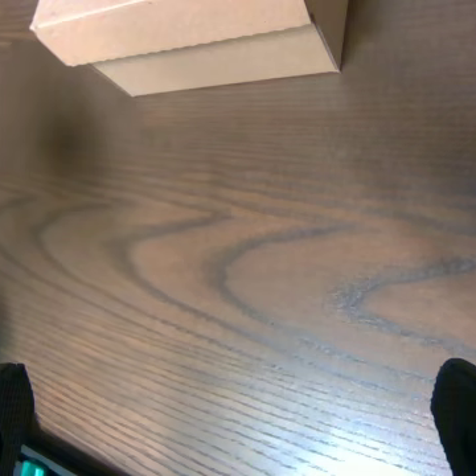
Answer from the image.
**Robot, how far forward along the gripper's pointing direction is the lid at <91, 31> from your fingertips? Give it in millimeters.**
245 mm.

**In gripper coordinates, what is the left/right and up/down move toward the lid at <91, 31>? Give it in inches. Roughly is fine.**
Left: 4 in; up: 3 in.

